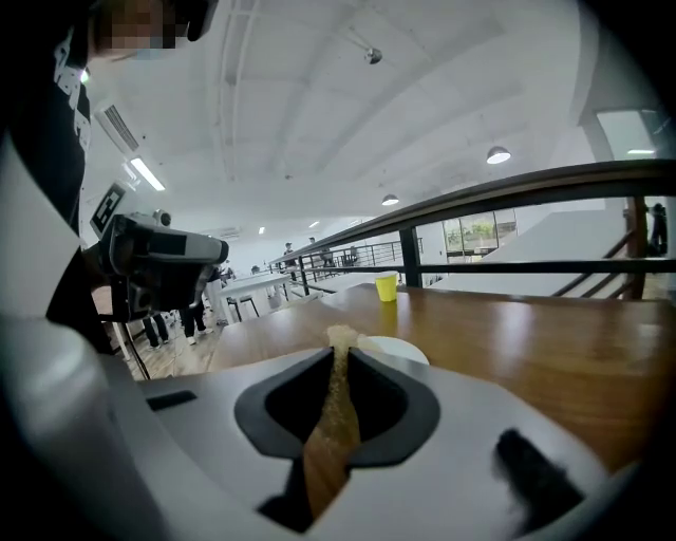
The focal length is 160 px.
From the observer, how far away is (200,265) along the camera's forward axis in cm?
13.7

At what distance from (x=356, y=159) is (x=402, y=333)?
4711mm

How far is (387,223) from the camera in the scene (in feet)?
2.05

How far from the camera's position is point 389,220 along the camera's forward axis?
24.01 inches

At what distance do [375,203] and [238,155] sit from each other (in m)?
4.14

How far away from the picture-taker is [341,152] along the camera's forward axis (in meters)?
3.46

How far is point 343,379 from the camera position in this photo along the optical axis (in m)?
0.10

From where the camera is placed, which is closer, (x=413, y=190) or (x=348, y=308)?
(x=348, y=308)

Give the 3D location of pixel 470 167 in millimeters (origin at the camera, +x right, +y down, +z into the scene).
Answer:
(3693, -2924, 3278)

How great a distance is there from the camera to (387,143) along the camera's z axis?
10.628 ft

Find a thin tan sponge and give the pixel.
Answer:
(336,412)

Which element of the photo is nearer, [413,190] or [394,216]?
[394,216]

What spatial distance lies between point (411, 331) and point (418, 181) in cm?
599.3

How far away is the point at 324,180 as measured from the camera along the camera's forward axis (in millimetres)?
4168

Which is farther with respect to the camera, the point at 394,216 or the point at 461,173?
the point at 461,173

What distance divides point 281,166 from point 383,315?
4437 millimetres

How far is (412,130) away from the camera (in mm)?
2766

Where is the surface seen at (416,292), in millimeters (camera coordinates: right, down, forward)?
(245, 69, 479)
